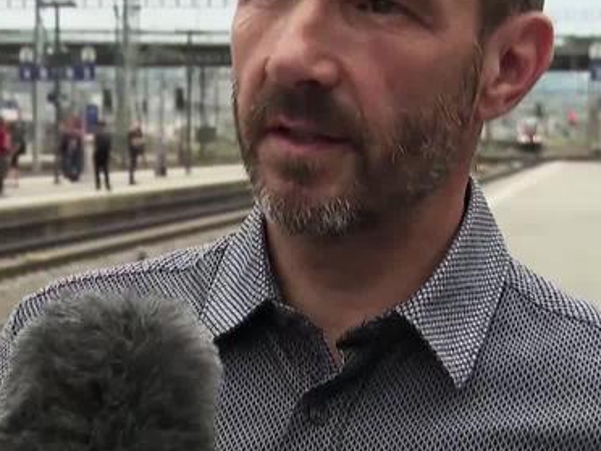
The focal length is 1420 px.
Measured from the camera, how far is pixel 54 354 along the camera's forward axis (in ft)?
3.80

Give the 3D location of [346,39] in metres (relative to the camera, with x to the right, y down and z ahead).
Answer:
(0.05, -0.20, 1.54)

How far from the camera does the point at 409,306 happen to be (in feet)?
5.03

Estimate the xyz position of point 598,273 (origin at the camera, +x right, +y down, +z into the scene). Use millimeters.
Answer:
(3308, 533, 16496)

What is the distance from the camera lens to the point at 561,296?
167 cm

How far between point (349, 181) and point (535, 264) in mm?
15470

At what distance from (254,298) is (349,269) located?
12 cm

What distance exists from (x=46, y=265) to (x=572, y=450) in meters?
18.2

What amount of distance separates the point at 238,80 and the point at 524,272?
407 mm

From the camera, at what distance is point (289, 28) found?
1.55 metres

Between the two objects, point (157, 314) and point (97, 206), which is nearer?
point (157, 314)

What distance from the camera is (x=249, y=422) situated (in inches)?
59.6

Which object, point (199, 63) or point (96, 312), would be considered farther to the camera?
point (199, 63)

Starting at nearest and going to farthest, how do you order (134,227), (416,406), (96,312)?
(96,312) → (416,406) → (134,227)

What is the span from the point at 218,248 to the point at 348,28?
37 centimetres

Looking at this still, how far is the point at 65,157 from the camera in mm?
39013

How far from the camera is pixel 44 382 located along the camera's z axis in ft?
3.73

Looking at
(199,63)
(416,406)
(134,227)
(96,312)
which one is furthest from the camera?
(199,63)

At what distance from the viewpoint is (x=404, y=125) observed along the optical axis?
1.58 meters

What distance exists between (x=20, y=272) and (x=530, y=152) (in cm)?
6388

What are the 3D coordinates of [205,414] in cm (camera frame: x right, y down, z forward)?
(-8, 16, 120)

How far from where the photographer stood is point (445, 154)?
5.39ft
